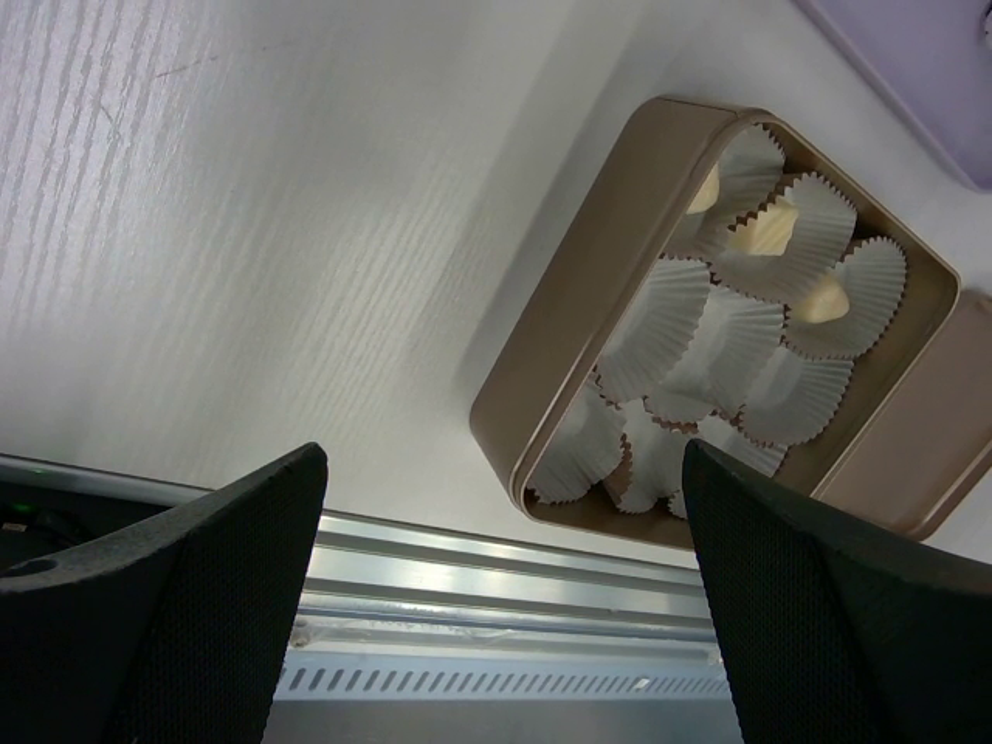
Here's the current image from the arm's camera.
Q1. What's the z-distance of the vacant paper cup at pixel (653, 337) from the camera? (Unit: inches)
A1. 11.4 inches

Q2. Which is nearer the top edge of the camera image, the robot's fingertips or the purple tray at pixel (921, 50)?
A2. the purple tray at pixel (921, 50)

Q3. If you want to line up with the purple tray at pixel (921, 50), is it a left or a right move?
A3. right

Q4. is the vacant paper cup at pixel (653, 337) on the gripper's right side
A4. yes

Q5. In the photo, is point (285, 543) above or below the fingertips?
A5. below

